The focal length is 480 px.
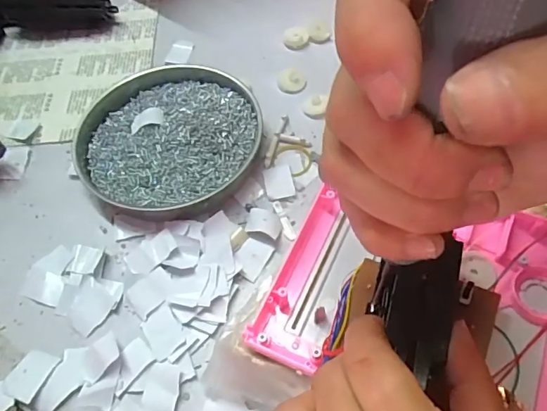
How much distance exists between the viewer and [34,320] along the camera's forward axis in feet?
0.989

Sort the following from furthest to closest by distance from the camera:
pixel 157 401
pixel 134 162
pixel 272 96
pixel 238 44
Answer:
pixel 238 44 → pixel 272 96 → pixel 134 162 → pixel 157 401

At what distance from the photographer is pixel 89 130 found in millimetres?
369

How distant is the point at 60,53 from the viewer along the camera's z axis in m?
0.440

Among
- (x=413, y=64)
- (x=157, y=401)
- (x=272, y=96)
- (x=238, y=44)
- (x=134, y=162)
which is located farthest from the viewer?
(x=238, y=44)

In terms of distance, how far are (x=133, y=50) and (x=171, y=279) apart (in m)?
0.239

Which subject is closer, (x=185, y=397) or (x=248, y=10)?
(x=185, y=397)

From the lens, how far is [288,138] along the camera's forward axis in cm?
36.4

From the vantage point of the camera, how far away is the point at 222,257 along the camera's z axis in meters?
0.308

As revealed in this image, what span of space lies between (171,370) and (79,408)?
0.054m

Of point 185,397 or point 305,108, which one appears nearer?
point 185,397

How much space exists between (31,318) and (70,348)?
0.115ft

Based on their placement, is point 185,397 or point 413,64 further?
point 185,397

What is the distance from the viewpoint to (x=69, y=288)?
0.310 meters

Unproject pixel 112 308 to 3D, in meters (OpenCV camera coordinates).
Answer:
(-0.102, 0.065, 0.301)

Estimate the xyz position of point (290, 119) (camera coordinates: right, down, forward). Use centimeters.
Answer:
(1.3, -6.8, 37.7)

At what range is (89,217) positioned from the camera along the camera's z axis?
13.50 inches

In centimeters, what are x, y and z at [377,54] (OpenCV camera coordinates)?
(2.3, -3.4, 10.7)

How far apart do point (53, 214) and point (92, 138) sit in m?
0.065

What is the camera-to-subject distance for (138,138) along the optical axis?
36.3 cm

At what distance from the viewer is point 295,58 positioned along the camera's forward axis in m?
0.415

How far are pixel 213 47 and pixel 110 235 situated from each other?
7.86 inches

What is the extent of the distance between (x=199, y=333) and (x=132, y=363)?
0.042 meters
